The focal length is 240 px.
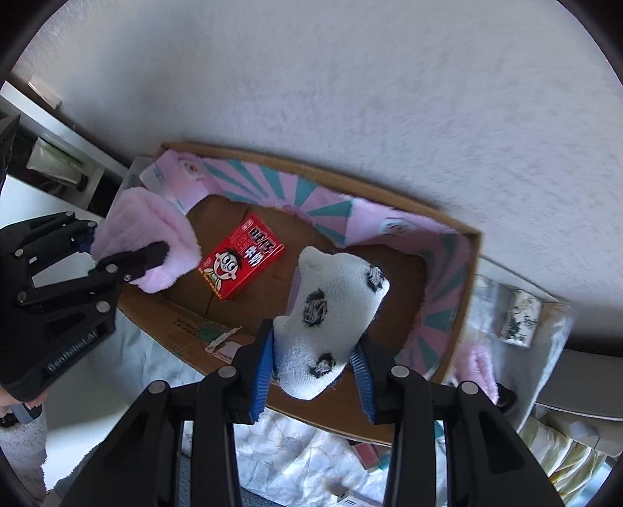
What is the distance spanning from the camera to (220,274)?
24.2 centimetres

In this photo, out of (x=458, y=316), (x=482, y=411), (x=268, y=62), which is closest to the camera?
(x=482, y=411)

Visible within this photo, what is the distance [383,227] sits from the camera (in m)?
0.189

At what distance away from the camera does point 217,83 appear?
113 millimetres

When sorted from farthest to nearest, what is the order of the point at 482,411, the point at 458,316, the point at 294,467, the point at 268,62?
the point at 294,467, the point at 458,316, the point at 268,62, the point at 482,411

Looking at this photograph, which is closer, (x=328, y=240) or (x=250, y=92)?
(x=250, y=92)

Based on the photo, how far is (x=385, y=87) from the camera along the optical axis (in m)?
0.084

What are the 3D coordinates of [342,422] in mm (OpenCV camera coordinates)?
(22, 113, 140)

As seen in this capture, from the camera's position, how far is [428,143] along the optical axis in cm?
10.5

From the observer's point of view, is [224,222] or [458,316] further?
[224,222]

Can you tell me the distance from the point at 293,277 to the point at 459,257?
163 mm

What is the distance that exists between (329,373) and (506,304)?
0.256m

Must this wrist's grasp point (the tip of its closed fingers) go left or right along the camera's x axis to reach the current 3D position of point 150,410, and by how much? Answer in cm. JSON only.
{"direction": "left", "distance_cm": 5.1}

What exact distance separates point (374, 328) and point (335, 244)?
9.6 centimetres

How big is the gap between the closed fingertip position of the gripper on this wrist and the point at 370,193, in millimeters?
99

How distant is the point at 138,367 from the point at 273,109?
39.5cm

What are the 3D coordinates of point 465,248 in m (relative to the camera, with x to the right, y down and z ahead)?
(0.117, -0.009, 0.155)

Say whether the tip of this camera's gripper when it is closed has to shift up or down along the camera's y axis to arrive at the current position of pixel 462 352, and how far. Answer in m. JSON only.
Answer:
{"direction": "down", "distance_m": 0.054}

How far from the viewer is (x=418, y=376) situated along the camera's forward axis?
0.072m

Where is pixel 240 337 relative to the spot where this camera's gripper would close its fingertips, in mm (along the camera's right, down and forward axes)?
(-71, 40, 94)

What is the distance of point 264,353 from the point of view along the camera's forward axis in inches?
3.52

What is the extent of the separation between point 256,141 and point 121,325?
1.173 feet

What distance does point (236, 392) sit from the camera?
7.1cm

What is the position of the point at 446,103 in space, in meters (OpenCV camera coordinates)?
(0.059, -0.069, 0.076)

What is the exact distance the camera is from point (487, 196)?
0.380 feet

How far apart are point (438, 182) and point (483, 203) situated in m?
0.035

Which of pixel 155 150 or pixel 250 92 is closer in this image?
pixel 250 92
